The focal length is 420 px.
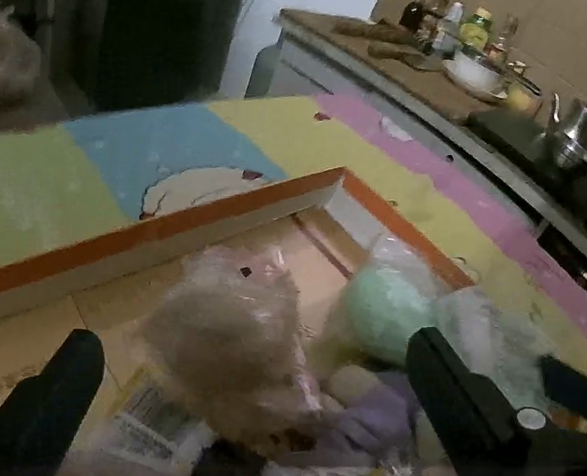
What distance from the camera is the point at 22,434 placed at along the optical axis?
6.3cm

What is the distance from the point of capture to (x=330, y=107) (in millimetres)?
446

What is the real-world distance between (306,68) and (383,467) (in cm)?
105.1

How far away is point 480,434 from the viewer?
73 millimetres

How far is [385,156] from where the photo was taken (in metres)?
0.395

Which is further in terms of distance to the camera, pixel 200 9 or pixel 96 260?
pixel 200 9

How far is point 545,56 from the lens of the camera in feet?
3.364

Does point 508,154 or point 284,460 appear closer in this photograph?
point 284,460

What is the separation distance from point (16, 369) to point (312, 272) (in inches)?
6.53

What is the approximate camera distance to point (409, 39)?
3.711 ft

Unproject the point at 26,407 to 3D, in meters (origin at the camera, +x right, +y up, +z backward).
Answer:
(-0.055, -0.037, -0.070)

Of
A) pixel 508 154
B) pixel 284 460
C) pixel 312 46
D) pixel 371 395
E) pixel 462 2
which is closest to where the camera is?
pixel 284 460

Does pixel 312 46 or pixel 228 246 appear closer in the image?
pixel 228 246

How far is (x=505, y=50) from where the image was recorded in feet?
3.637

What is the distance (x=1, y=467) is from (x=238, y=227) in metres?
0.191

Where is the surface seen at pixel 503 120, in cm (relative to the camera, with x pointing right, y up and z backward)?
(47.9, 25.8, -84.0)

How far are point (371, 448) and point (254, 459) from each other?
4.7 cm

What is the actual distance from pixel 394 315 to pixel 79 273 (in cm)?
14.5

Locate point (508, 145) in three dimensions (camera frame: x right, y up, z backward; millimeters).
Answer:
(425, 174, -733)

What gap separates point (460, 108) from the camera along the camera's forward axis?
2.747 ft

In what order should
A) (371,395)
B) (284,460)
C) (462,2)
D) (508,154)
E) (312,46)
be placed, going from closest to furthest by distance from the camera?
(284,460)
(371,395)
(508,154)
(312,46)
(462,2)

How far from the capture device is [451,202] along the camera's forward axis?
365 mm

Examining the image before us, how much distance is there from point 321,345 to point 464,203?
0.238 metres
